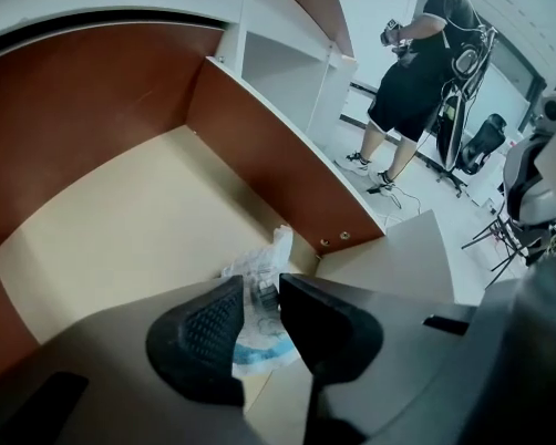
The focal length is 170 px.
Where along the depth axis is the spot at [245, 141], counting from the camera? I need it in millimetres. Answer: 166 millimetres
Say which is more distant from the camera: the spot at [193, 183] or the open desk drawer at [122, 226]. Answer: The spot at [193, 183]
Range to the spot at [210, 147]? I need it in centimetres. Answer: 19.2 centimetres
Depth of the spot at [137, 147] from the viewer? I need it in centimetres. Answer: 13.8 centimetres
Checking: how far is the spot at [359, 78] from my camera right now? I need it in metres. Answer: 1.072 metres
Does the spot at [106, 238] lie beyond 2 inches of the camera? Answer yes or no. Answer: Yes
